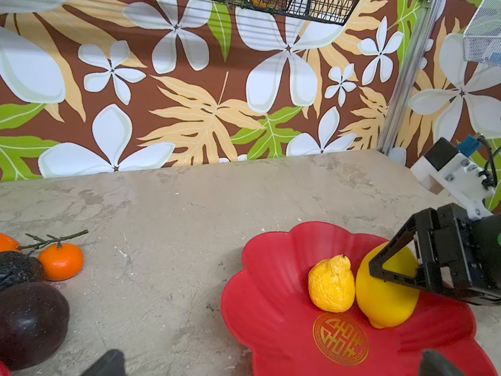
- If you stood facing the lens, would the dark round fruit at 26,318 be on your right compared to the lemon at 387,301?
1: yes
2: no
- 1
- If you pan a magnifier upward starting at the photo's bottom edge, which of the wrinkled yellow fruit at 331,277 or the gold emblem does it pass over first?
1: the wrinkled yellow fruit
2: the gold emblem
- 2
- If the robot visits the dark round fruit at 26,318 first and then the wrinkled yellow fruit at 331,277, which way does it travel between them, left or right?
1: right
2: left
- 1
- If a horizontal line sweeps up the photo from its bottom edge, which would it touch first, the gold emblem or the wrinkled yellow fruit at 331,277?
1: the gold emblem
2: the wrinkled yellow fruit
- 1
